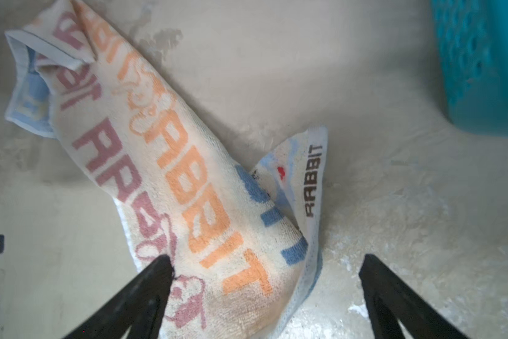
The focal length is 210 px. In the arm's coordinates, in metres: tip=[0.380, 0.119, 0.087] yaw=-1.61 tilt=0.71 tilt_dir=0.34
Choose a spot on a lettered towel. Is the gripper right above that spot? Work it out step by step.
Lettered towel: pixel (197, 209)
Going straight down, the gripper lands at: (290, 240)
Offset right in the image ≈ -0.081 m
Offset up in the image ≈ 0.019 m
Image right, in the arm's axes = (cos(yaw), sin(yaw)) = (cos(-1.61), sin(-1.61)) = (-0.039, -0.999)
Image up, in the arm's axes = (-sin(yaw), cos(yaw)) = (0.999, -0.039)
Move = offset right × image right + offset up × image up = -0.081 × (-0.039, -0.999) + 0.019 × (0.999, -0.039) = (0.022, 0.080) m
Goal = tip + move = (0.380, 0.119) + (0.022, 0.080) = (0.402, 0.199) m
Distance to move = √(0.022² + 0.080²) = 0.083 m
Lined up (within 0.02 m)? 0.083 ≥ 0.02, so no
